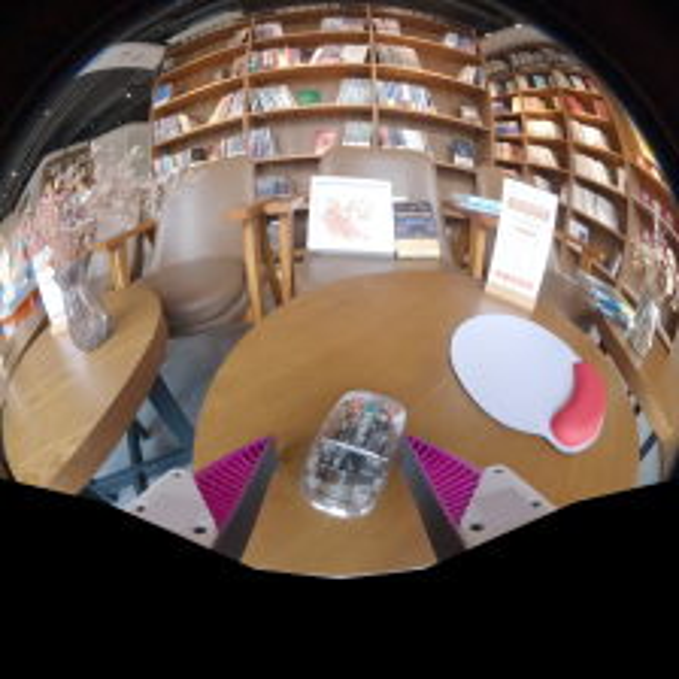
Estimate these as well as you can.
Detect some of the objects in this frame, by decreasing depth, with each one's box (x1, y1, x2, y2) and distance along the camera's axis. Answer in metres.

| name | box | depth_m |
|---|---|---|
| book | [315, 130, 336, 155] | 1.566 |
| book | [452, 139, 473, 167] | 1.477 |
| brown chair | [130, 155, 270, 336] | 0.872 |
| brown chair | [267, 146, 458, 300] | 0.856 |
| white picture board | [306, 176, 394, 258] | 0.848 |
| book | [394, 200, 440, 258] | 0.845 |
| white sign stand | [485, 179, 558, 309] | 0.341 |

